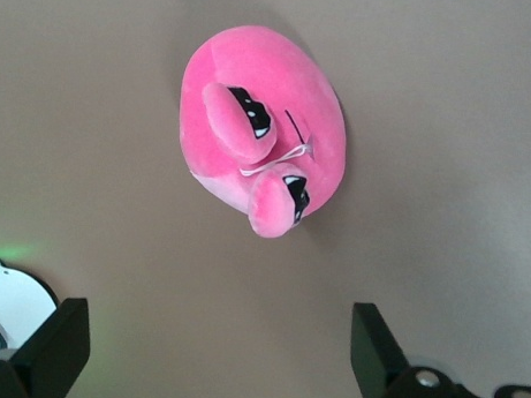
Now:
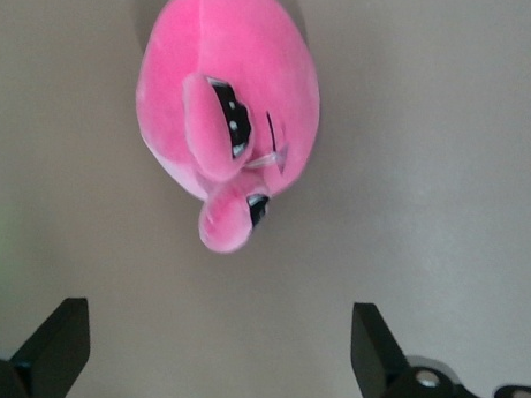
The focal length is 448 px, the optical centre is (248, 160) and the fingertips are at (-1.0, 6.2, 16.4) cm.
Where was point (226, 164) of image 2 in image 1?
[251, 142]
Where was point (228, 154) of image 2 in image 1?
[251, 134]
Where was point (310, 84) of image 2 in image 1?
[322, 86]
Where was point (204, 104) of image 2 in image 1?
[220, 97]
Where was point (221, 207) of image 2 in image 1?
[261, 189]
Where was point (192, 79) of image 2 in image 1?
[209, 85]
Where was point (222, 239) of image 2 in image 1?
[270, 218]
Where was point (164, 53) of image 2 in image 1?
[191, 92]
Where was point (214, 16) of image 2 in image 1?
[224, 51]
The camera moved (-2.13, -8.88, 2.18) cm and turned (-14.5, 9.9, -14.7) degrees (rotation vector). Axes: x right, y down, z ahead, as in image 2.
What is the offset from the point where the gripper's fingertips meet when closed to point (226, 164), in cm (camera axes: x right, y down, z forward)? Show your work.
Same point in image 1: (251, 142)
Lens distortion: small
Without the rotation = (251, 142) rotated by (14.5, -9.9, 14.7) degrees = (192, 16)
Parallax in y = 16 − 164 = -148 px
Pixels from centre = 16 − 160 = -144 px
Depth = (focal length × move down − pixels from centre × move ahead) ÷ parallax = (448 × (-8.88) − (-144) × 2.18) ÷ (-148) = (-3978.24 − (-313.92)) ÷ (-148) = -3664.32 ÷ (-148) = 24.8 cm
Right of the camera = (x − centre x) × depth ÷ focal length = (226 − 248) × 24.8 ÷ 448 = -1.2 cm
Down from the camera = (y − centre y) × depth ÷ focal length = (164 − 160) × 24.8 ÷ 448 = 0.2 cm
Offset = (right, down, depth) − fingertips = (-1.2, 0.2, 24.8) − (-1.0, 6.2, 16.4) = (-0.2, -6.0, 8.4) cm
Between the fingers? no
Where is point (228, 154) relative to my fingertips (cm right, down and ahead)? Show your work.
Same point in image 1: (251, 134)
Lens distortion: small
Without the rotation = (251, 134) rotated by (14.5, -9.9, 14.7) degrees = (194, 7)
Parallax in y = 7 − 154 = -147 px
Pixels from centre = 7 − 160 = -153 px
Depth = (focal length × move down − pixels from centre × move ahead) ÷ parallax = (448 × (-8.88) − (-153) × 2.18) ÷ (-147) = (-3978.24 − (-333.54)) ÷ (-147) = -3644.7 ÷ (-147) = 24.8 cm
Right of the camera = (x − centre x) × depth ÷ focal length = (228 − 248) × 24.8 ÷ 448 = -1.1 cm
Down from the camera = (y − centre y) × depth ÷ focal length = (154 − 160) × 24.8 ÷ 448 = -0.3 cm
Offset = (right, down, depth) − fingertips = (-1.1, -0.3, 24.8) − (-1.0, 6.2, 16.4) = (-0.1, -6.5, 8.4) cm
Between the fingers? no
